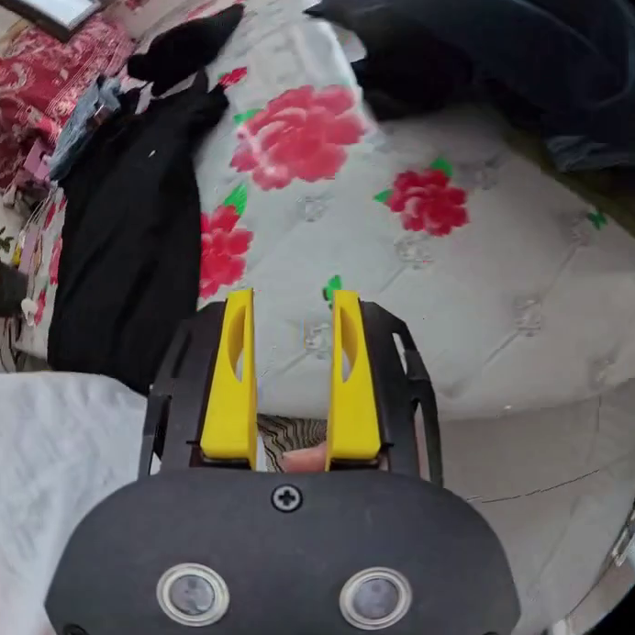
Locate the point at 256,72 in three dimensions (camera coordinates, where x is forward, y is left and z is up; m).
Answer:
(0.417, 0.114, 0.558)

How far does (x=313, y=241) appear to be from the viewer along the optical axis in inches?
12.71

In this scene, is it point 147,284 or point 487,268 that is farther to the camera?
point 147,284

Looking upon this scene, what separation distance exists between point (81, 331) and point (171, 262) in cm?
35.3

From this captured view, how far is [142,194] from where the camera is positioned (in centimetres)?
45.1

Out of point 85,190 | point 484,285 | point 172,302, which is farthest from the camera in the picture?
point 85,190

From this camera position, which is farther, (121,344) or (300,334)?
(121,344)

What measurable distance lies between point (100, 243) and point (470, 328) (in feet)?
2.499

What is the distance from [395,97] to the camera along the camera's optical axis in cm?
27.2

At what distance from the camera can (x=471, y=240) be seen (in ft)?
0.890

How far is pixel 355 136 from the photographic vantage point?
323mm

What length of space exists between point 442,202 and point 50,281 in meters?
1.172

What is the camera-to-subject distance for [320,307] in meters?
0.307

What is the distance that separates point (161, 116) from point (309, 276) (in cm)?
67.1

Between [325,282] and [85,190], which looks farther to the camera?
[85,190]

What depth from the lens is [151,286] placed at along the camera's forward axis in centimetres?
40.2

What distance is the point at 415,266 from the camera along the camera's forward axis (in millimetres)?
285

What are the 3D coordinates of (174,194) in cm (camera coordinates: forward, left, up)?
(40.6, 26.6, 23.6)

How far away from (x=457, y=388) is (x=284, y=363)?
0.666 feet

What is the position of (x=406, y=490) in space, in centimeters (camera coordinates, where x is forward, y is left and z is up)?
(5.1, -2.2, -3.9)

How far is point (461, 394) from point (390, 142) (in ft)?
1.081

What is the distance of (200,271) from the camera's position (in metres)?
0.374

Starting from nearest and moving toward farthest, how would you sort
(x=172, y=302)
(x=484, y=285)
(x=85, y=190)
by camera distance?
(x=484, y=285) < (x=172, y=302) < (x=85, y=190)
